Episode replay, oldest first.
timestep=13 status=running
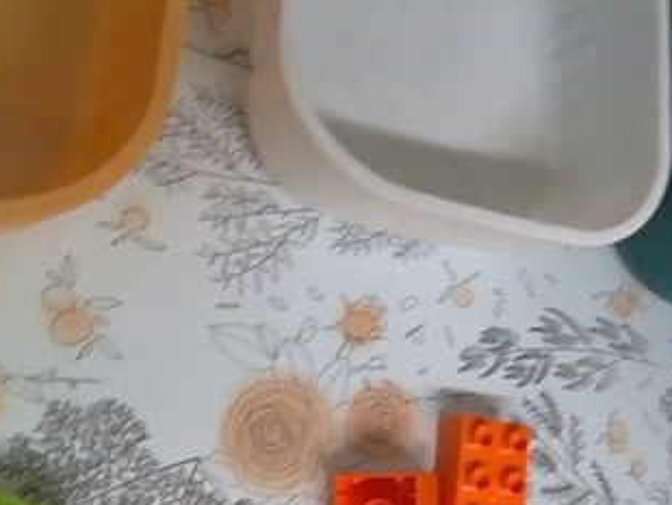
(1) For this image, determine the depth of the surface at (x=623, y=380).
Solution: Its depth is about 37.3 centimeters.
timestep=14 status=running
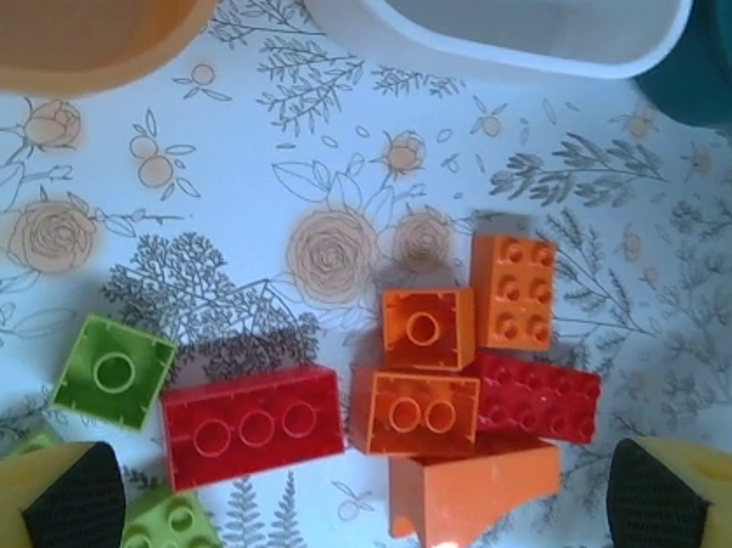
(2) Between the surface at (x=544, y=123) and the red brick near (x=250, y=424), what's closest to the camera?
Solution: The red brick near (x=250, y=424) sits closer.
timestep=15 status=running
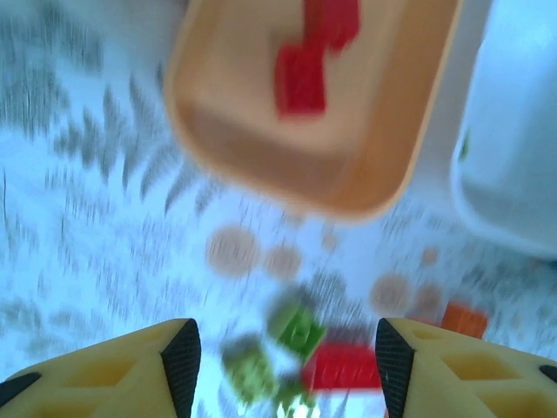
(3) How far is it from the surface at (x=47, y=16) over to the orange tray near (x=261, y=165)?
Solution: Approximately 16.6 centimeters.
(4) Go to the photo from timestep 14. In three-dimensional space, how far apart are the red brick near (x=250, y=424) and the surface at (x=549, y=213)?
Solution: ~17.1 centimeters
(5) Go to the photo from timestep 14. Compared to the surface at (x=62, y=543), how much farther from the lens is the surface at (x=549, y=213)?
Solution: The surface at (x=549, y=213) is 24.5 centimeters farther back.
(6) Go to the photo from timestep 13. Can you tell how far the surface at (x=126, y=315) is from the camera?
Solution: About 28.9 centimeters from the camera.
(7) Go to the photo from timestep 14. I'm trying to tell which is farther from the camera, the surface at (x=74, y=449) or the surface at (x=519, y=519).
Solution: The surface at (x=519, y=519), it's more distant.
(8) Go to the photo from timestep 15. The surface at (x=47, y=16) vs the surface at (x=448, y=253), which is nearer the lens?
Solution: The surface at (x=47, y=16) is nearer.
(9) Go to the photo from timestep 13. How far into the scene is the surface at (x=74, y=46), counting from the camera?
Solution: The camera is 30.0 centimeters from the surface at (x=74, y=46).
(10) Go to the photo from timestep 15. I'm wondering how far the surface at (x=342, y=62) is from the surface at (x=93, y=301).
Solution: ~25.8 centimeters
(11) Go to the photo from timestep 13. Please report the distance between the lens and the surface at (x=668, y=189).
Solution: 34.0 centimeters, roughly.
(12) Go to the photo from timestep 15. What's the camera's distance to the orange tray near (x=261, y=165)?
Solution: Estimated at 25.6 centimeters.
